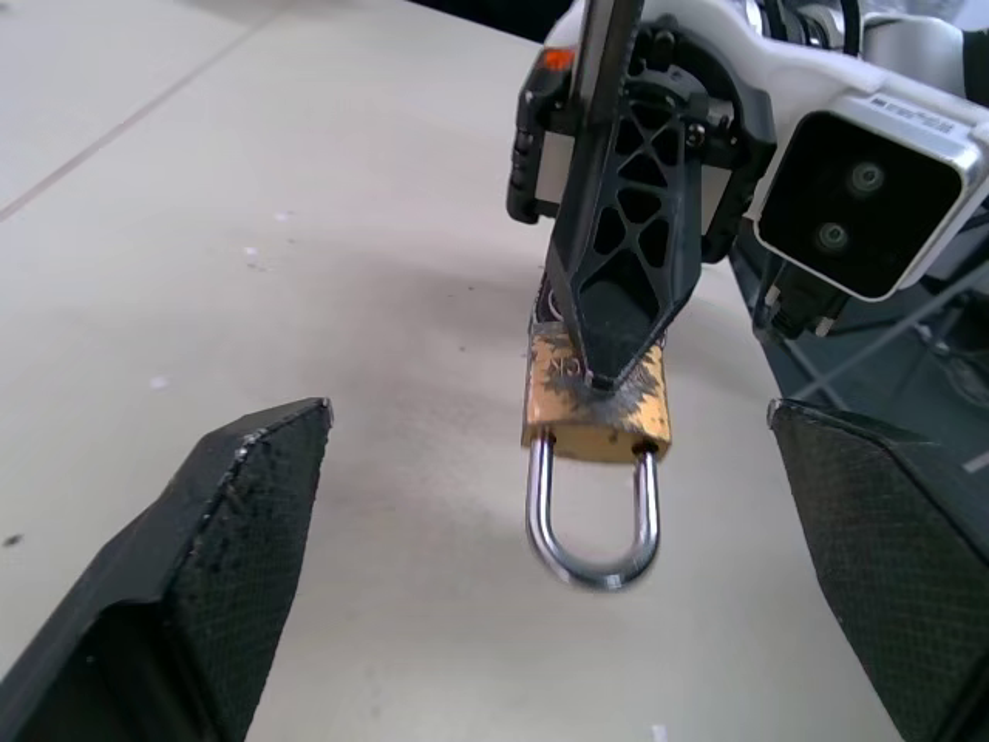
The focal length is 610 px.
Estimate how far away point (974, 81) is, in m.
0.265
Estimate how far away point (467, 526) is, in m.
0.207
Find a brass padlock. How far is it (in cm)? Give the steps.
Pixel: (575, 421)
Edges: (531, 448), (660, 458)
Span in pixels = √((660 − 531)² + (458 − 448)²) = 129 px
Physical span ≈ 2.3 cm
Distance from the camera = focal length × physical span / span in pixels = 610 × 2.3 / 129 = 10.9 cm
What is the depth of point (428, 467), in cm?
21.9
